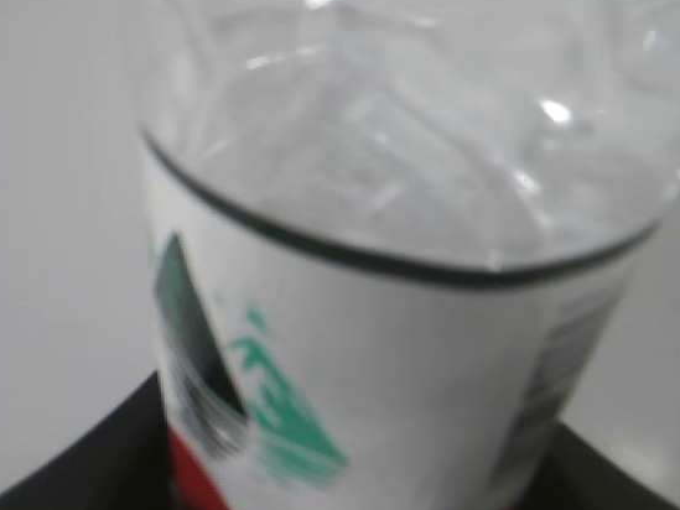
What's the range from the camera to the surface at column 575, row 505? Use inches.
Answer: Somewhere near 3.0 in.
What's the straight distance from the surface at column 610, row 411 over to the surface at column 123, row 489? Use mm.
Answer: roughly 195 mm
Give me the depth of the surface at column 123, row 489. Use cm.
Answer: It's about 8.0 cm away.
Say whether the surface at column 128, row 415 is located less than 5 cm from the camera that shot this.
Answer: no
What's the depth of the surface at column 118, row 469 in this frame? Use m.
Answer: Looks like 0.081 m.
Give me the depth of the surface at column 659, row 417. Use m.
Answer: I'd estimate 0.206 m.
